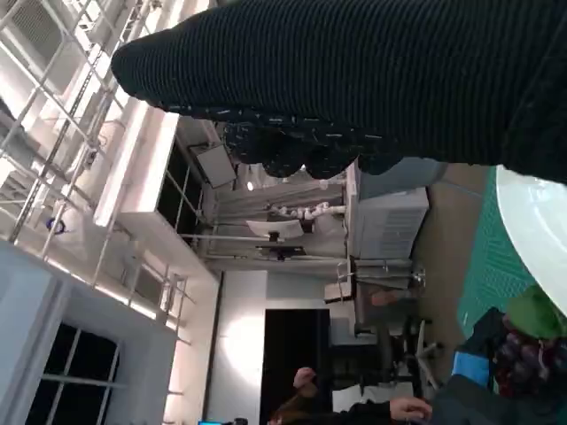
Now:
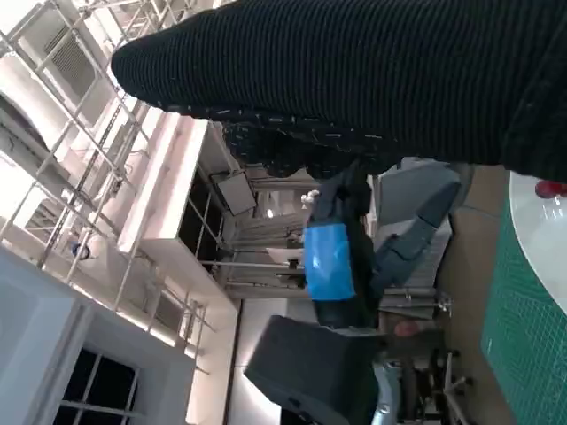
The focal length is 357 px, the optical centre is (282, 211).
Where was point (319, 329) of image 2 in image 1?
moved
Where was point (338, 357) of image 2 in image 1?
moved
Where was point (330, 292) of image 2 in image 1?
moved
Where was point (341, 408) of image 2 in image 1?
moved
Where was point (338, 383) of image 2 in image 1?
moved
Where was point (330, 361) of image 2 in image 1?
moved
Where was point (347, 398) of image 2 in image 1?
moved
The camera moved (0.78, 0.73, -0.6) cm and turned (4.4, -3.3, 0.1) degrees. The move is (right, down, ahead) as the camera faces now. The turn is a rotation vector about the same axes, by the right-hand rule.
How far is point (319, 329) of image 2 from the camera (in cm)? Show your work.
Same point in image 1: it moved, so can't triangulate
Depth ≈ 17.1 cm
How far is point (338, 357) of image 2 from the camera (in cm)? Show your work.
Same point in image 1: it moved, so can't triangulate
Depth ≈ 15.8 cm
